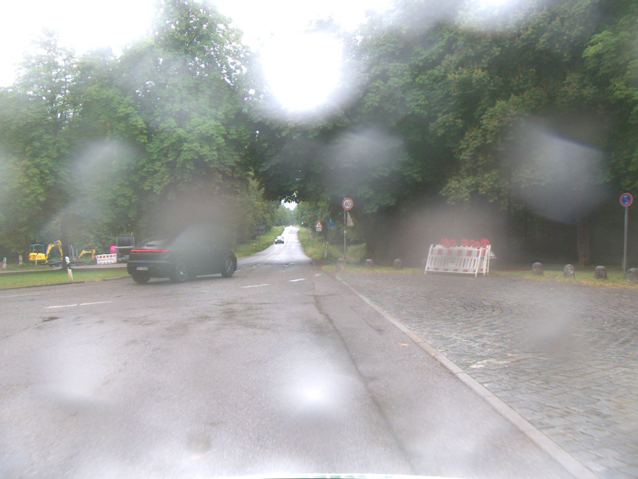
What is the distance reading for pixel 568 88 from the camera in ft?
95.7

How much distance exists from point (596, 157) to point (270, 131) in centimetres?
1981

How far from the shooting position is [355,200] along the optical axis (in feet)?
132

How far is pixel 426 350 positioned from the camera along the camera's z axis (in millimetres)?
8325

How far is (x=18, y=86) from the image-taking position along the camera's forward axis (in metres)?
34.7

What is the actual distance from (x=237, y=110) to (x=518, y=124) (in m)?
15.5

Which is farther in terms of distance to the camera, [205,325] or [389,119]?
[389,119]

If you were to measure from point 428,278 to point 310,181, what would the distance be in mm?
15131

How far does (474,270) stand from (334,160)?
13403 mm

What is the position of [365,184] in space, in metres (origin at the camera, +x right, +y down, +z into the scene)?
(2.51, -2.81, 34.72)

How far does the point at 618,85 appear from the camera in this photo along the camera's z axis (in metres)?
26.9

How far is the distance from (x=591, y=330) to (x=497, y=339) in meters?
2.41

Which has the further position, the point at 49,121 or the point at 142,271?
the point at 49,121

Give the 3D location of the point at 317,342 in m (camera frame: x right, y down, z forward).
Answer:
(-0.02, 1.37, 9.01)

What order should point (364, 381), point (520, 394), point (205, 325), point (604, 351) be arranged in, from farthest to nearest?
point (205, 325)
point (604, 351)
point (364, 381)
point (520, 394)

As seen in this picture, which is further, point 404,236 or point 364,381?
point 404,236

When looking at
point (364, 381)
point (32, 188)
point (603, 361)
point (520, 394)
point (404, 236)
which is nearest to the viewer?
point (520, 394)

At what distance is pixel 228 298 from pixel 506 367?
9381 mm

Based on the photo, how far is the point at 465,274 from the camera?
23723mm

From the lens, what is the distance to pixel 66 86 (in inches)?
1362

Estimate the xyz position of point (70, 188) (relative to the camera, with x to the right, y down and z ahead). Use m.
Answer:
(-13.41, -2.62, 34.56)

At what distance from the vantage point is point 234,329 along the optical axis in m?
10.5

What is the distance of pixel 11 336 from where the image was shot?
36.2ft
